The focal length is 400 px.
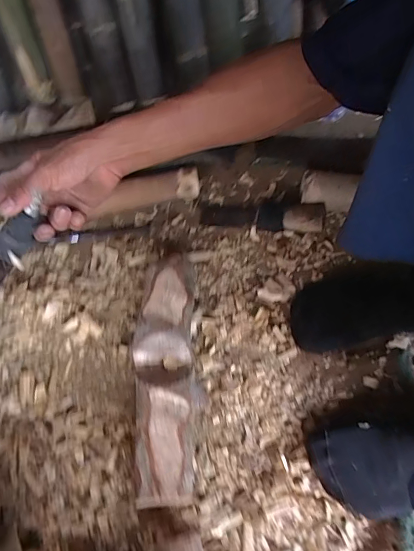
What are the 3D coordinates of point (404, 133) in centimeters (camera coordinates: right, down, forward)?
(14.8, -10.7, 30.1)

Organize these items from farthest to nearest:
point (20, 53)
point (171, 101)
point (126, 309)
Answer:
point (20, 53) → point (126, 309) → point (171, 101)

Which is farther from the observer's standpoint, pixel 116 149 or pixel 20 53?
pixel 20 53

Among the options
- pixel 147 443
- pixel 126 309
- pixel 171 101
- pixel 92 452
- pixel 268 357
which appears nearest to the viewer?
pixel 171 101

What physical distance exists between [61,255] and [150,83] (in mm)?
400

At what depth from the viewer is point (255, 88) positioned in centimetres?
40.1

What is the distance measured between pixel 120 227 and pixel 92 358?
0.819 feet

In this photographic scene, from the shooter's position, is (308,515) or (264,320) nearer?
(308,515)

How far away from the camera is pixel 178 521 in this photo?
495 mm

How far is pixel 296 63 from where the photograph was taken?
390mm

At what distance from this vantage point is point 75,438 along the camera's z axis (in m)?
0.54

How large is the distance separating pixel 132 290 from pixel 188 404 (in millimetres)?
223

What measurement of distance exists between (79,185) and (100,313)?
0.25 m

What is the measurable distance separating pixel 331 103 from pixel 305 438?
407 millimetres

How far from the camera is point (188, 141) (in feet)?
1.45

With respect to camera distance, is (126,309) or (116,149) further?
(126,309)

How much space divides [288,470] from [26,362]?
1.315 ft

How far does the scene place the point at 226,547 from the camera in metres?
0.47

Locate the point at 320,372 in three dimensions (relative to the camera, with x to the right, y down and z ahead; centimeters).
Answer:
(16.1, 13.8, 57.1)

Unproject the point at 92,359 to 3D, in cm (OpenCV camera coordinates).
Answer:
(-17.2, 12.7, 60.4)

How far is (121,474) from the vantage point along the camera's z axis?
0.52 metres

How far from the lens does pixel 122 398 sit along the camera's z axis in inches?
22.62

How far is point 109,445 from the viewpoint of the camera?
0.53 metres
